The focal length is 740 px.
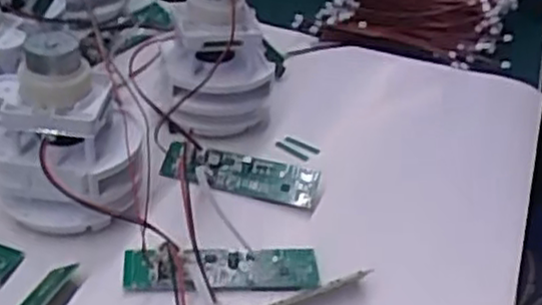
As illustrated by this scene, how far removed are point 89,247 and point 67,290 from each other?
0.029 metres

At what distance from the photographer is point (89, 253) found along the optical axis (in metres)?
0.335

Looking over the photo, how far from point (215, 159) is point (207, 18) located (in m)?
0.075

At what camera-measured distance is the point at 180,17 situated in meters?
0.399

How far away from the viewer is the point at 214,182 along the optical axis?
15.03 inches

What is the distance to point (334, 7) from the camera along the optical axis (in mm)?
551

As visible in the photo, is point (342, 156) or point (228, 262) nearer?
point (228, 262)

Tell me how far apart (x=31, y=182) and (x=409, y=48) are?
11.85 inches

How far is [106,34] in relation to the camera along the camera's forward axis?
488 mm

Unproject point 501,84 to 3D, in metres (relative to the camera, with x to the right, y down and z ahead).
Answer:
(0.156, -0.046, 0.507)

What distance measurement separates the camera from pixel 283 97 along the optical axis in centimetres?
47.9

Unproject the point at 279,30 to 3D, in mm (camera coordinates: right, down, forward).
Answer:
(6, -89, 541)

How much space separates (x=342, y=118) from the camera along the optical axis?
19.53 inches

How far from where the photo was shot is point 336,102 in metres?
0.493

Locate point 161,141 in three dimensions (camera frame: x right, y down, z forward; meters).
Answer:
(-0.057, -0.005, 0.379)

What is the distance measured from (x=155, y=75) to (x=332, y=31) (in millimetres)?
156

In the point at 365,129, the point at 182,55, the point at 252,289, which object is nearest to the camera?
the point at 252,289

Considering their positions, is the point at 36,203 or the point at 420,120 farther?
the point at 420,120

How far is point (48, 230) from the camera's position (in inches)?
13.18

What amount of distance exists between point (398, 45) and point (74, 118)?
282 mm

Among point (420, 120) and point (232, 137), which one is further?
point (420, 120)

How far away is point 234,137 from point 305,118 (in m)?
0.079

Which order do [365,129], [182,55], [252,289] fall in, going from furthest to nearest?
[365,129] → [182,55] → [252,289]
